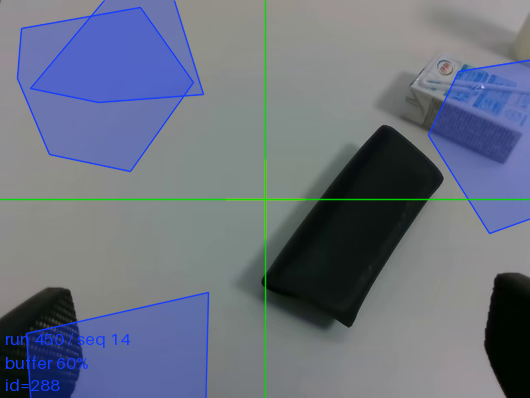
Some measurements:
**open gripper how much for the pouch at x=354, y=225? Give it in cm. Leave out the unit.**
7.0

